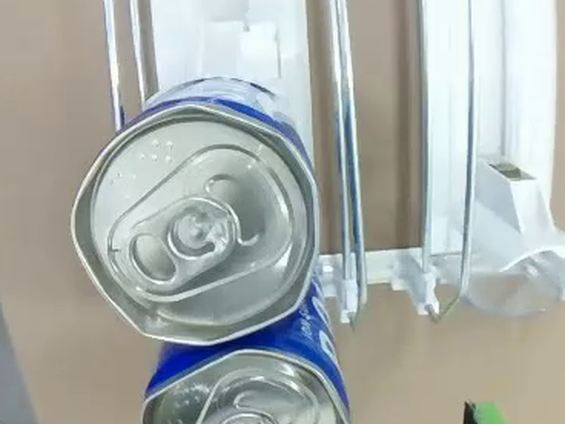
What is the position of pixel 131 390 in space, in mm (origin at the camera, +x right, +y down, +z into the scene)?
(-84, 97, 286)

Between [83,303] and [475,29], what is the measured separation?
0.229 meters

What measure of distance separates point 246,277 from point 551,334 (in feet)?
0.794

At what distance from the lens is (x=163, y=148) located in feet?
0.352

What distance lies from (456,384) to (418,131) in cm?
14.7

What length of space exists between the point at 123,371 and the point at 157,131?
0.695 feet

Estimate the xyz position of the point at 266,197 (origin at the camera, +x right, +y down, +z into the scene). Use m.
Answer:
(-0.003, -0.003, 0.111)

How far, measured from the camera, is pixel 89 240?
0.111 m

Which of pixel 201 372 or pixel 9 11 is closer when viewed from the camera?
pixel 201 372

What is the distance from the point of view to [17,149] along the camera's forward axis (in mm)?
245

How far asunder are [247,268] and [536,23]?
19.8cm

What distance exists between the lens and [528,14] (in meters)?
0.229

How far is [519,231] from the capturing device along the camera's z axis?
0.672 feet

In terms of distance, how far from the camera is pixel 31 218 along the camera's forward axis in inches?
10.04

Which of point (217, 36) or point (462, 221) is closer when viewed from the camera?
point (217, 36)

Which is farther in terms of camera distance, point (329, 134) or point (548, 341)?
point (548, 341)

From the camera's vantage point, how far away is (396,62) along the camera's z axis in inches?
9.36

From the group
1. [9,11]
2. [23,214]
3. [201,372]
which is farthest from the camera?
[23,214]

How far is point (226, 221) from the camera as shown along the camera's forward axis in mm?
111

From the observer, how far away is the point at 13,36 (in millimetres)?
229

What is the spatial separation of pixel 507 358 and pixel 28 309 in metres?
0.265

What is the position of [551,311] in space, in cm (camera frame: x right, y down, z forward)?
(15.1, 5.3, 28.2)

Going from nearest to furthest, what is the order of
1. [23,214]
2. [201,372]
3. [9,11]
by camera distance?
1. [201,372]
2. [9,11]
3. [23,214]
